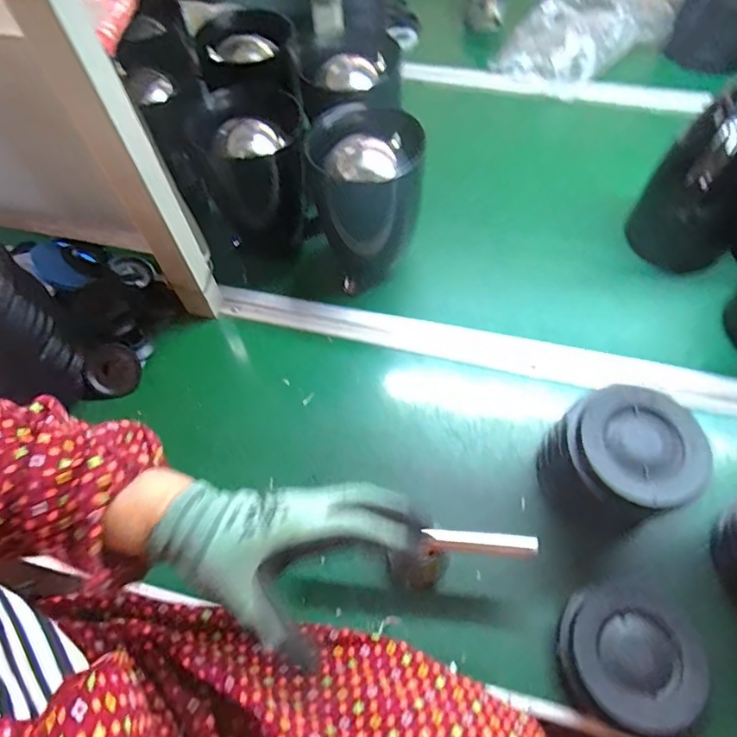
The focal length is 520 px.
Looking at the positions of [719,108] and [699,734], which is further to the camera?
[719,108]

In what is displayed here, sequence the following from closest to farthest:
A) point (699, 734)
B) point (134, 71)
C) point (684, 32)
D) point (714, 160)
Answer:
point (699, 734)
point (714, 160)
point (134, 71)
point (684, 32)

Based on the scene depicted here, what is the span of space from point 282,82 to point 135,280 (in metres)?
0.316

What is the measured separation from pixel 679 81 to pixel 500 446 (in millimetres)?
807

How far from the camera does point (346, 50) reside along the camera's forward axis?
670 millimetres

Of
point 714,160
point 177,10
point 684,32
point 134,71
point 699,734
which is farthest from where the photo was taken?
point 684,32

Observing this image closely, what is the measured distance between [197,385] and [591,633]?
481 millimetres

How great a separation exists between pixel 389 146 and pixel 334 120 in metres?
0.068

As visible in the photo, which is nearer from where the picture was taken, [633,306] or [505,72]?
[633,306]

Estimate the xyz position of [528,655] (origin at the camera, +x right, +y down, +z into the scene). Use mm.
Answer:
(144, 258, 463)

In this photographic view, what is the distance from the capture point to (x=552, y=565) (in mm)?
490

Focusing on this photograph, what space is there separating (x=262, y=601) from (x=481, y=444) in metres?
0.322

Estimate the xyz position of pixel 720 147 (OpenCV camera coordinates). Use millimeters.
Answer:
(359, -226, 526)

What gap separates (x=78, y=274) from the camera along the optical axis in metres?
0.667

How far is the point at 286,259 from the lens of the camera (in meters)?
0.714

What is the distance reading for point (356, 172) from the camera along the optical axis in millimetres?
562

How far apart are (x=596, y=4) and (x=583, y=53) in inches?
9.00

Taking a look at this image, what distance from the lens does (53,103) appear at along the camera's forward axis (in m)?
0.477

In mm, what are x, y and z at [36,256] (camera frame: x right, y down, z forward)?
(-420, -141, 652)

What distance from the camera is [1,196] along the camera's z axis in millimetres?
601

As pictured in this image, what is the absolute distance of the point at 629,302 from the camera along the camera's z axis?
689 millimetres

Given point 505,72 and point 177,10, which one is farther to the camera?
point 505,72

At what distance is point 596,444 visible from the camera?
46.1cm
